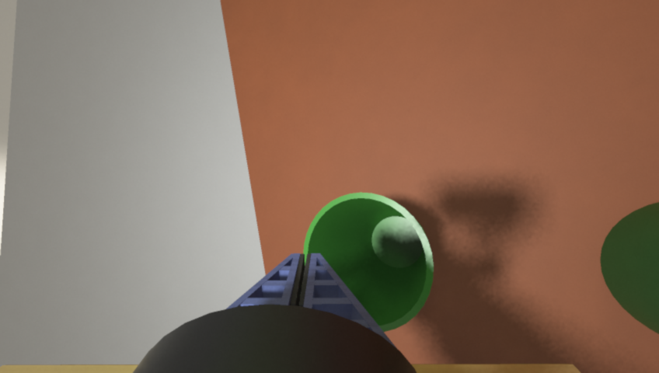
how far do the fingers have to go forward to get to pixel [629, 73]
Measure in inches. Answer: Still 3.6 inches.
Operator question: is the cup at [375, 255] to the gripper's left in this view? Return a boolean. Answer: false
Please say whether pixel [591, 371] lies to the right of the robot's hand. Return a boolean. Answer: true
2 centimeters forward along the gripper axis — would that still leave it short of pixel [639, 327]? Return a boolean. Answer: true
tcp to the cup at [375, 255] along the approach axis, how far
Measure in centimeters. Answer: 10.3 centimeters along the approach axis.
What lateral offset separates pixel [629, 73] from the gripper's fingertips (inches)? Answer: 8.0 inches to the right.
